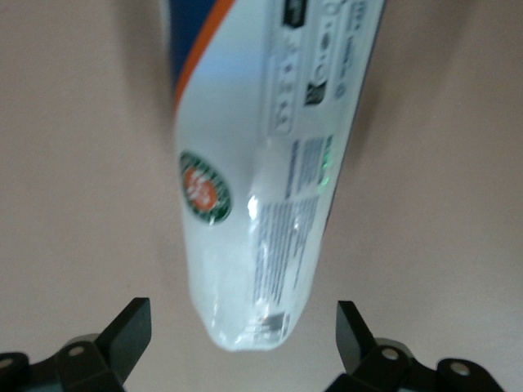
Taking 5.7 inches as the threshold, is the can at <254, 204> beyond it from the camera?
No.

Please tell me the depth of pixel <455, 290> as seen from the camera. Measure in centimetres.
26.3 centimetres.

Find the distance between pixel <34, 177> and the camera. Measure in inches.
7.5 inches.

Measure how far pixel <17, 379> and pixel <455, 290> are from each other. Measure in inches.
11.4 inches.

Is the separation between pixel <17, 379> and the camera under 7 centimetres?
No.

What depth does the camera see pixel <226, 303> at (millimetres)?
154 millimetres.

